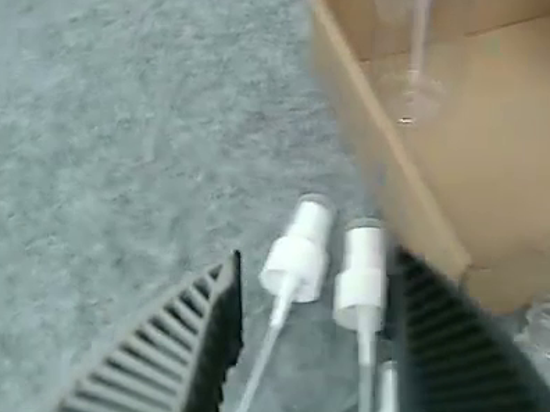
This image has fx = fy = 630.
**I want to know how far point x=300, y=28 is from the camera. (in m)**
Close to 0.299 metres.

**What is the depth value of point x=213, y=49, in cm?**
Depth: 29.8 centimetres.

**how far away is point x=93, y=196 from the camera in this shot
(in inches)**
Roughly 10.4 inches.

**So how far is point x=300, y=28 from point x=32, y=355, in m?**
roughly 0.182 metres

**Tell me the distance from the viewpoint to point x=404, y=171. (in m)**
0.205 metres from the camera.

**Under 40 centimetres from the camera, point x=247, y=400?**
yes

